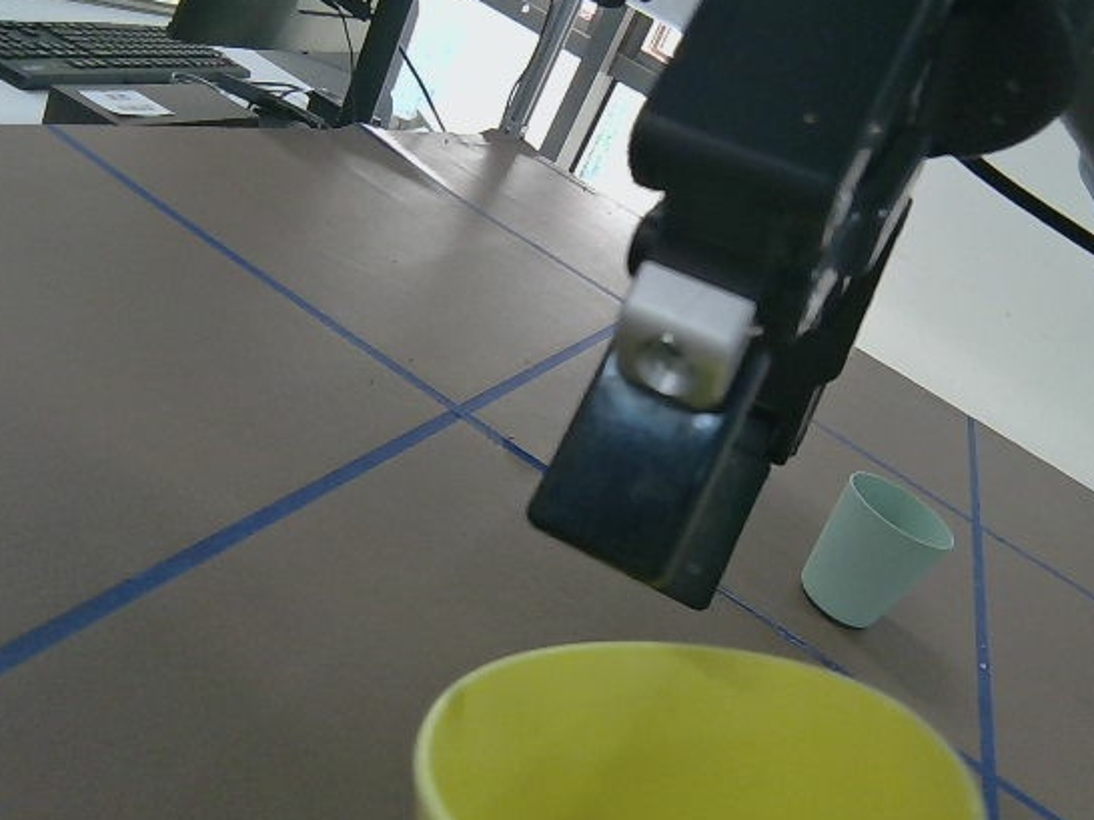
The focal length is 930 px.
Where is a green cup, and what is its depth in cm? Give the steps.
Pixel: (882, 540)
Opposite edges: (813, 601), (916, 497)
Size in pixels = √((916 - 813)² + (601 - 497)²) = 146 px
Real size ≈ 10.3 cm
Depth = focal length × real size / size in pixels = 930 × 10.3 / 146 = 65.6 cm
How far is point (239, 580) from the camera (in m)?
0.413
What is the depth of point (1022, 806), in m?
0.547
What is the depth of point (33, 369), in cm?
46.5
